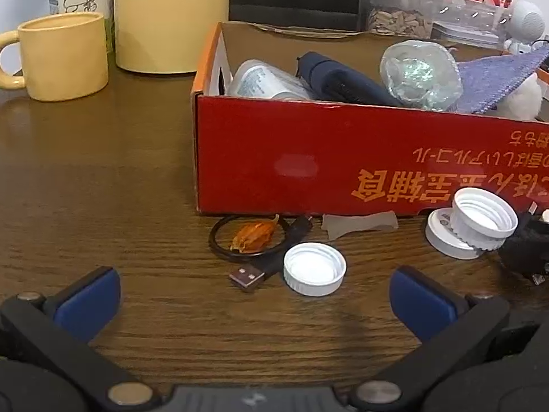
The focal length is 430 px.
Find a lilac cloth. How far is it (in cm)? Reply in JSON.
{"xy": [493, 84], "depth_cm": 24.1}
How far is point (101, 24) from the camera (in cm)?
40.8
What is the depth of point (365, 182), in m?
0.230
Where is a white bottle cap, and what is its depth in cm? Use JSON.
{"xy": [313, 266], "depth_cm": 19.7}
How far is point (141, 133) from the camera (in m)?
0.340
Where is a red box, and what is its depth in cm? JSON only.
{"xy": [263, 156], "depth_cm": 22.0}
